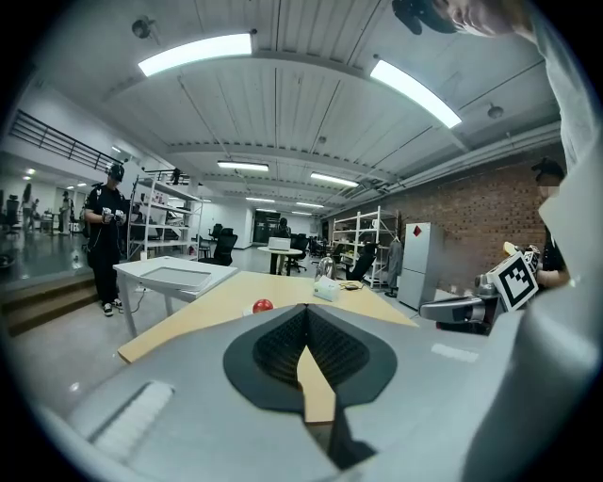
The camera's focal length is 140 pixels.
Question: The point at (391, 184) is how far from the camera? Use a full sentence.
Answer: The depth of the point at (391, 184) is 320.5 centimetres.

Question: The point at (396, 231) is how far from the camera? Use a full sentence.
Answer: The depth of the point at (396, 231) is 320.7 centimetres.

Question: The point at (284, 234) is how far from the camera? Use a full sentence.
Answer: The depth of the point at (284, 234) is 341.1 centimetres.

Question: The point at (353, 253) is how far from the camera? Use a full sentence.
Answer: The depth of the point at (353, 253) is 439.9 centimetres.

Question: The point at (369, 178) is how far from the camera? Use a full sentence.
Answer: The depth of the point at (369, 178) is 357.0 centimetres.

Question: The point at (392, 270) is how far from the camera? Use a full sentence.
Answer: The depth of the point at (392, 270) is 262.0 centimetres.

